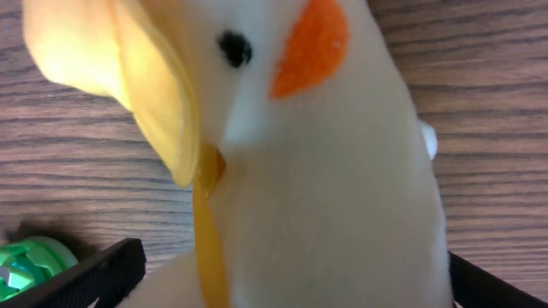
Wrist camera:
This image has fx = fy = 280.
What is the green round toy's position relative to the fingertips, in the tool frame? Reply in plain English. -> 3.9 in to the left, 0.7 in down and 0.6 in forward in the gripper frame.
